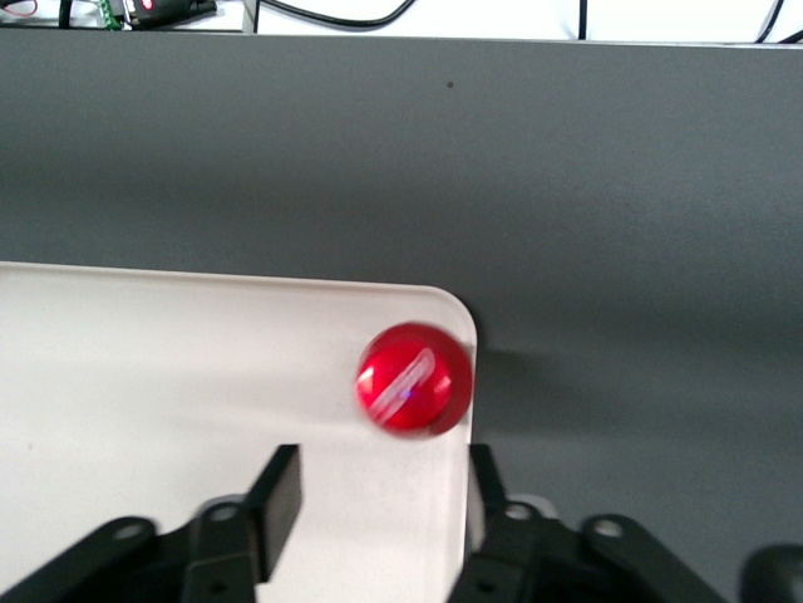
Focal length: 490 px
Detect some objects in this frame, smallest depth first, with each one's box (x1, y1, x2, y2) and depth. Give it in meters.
red shiny ball: [355, 323, 473, 436], 0.232 m
white tray: [0, 263, 476, 603], 0.338 m

